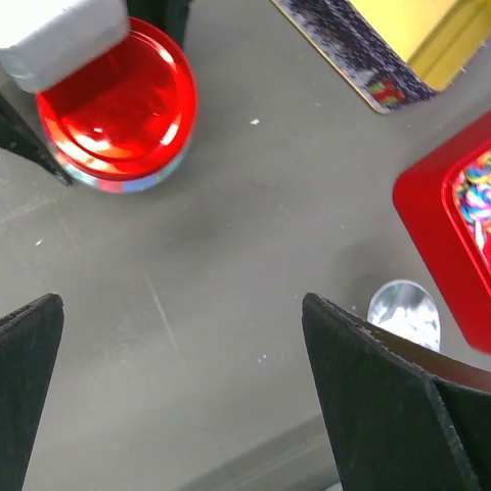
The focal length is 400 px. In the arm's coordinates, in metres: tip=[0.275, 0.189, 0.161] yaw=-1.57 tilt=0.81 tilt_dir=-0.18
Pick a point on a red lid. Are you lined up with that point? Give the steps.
Red lid: pixel (121, 117)
Spot straight below the gripper: (146, 260)
Offset right in the picture: about -0.022 m
Offset up in the picture: about 0.072 m
Picture right, in the arm's axes = (cos(yaw), sin(yaw)) = (cos(-1.57), sin(-1.57)) = (0.001, -1.000)
Picture up, in the arm's axes = (-sin(yaw), cos(yaw)) = (1.000, 0.001)
Move = offset right * picture right + offset up * picture up = -0.022 * (0.001, -1.000) + 0.072 * (1.000, 0.001) = (0.072, 0.022) m
Target = tip + move = (0.275, 0.189) + (0.072, 0.022) = (0.347, 0.211) m
Length of the move = sqrt(0.072^2 + 0.022^2) = 0.075 m
Lined up (within 0.02 m)? 0.075 >= 0.02, so no
